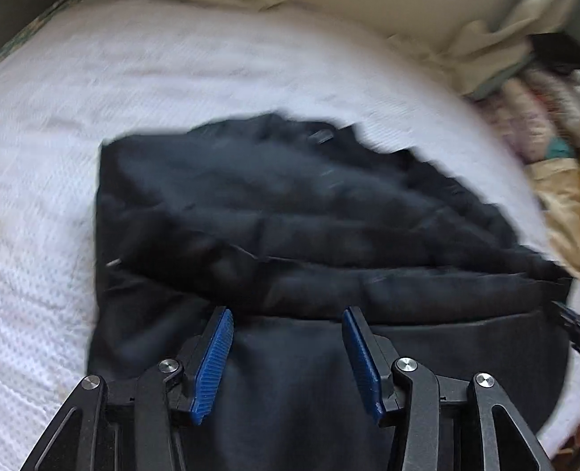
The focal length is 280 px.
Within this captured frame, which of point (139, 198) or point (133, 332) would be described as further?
point (139, 198)

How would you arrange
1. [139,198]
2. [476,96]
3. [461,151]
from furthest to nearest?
[476,96] > [461,151] > [139,198]

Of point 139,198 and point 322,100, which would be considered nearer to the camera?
point 139,198

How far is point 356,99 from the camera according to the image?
388 mm

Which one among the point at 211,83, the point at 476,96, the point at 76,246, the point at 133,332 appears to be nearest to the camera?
the point at 133,332

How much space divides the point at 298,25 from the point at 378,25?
0.353m

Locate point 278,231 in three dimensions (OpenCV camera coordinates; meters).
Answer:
(-0.007, -0.003, 0.164)

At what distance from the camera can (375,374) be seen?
71 mm

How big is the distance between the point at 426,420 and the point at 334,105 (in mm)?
385

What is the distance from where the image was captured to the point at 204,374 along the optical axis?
0.238 feet

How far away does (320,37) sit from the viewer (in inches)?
19.83

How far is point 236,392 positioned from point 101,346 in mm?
76

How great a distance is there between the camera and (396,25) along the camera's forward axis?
647 mm

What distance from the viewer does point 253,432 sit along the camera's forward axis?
103mm

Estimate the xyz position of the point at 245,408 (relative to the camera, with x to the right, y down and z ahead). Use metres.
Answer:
(-0.021, 0.082, 0.110)

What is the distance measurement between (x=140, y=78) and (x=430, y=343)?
16.32 inches

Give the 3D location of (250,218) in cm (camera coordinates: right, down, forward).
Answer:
(-2.3, -1.0, 16.0)

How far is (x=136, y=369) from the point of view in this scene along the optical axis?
106 mm

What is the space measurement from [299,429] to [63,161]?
28.6 centimetres

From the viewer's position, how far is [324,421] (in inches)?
4.35

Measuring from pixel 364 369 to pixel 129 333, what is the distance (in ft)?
0.365

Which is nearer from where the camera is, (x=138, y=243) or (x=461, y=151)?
(x=138, y=243)

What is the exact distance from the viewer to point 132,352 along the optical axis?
0.360 feet
